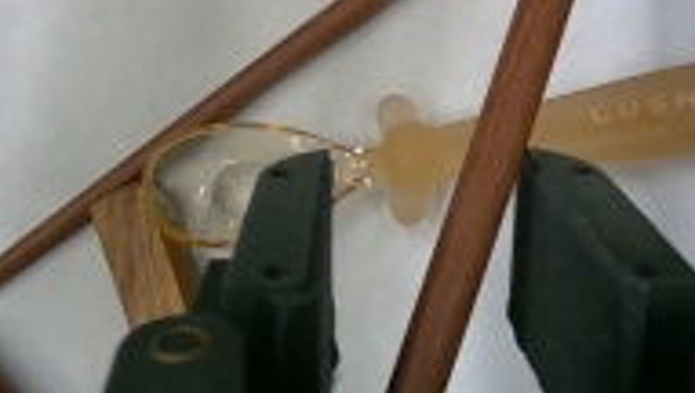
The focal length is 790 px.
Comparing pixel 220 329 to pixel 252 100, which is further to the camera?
pixel 252 100

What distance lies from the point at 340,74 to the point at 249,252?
10.6cm

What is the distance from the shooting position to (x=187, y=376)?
2.62 inches

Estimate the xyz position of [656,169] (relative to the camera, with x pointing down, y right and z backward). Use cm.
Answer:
(-0.6, 6.4, -16.2)

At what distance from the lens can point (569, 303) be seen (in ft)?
0.278

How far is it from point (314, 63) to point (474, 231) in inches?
4.30

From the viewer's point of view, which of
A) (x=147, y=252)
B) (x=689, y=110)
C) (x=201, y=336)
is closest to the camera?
(x=201, y=336)

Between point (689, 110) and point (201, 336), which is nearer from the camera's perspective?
point (201, 336)

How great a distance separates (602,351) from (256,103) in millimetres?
121

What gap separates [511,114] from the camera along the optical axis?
81 millimetres

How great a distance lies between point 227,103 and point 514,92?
0.365ft

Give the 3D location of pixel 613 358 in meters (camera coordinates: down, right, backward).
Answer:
(0.015, 0.025, -0.075)

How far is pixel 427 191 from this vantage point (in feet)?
0.534

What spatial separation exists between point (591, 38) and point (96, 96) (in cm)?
11.6

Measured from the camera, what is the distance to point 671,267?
0.073 meters

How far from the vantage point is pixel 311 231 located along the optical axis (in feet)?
0.276

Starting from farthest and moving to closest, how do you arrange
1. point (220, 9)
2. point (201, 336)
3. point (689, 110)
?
point (220, 9)
point (689, 110)
point (201, 336)

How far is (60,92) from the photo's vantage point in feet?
0.635

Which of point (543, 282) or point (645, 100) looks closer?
point (543, 282)

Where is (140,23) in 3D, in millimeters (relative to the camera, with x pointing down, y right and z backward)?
(-43, -51, -193)

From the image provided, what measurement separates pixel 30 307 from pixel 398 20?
0.107m

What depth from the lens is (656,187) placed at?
0.162 meters

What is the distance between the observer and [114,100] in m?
0.190
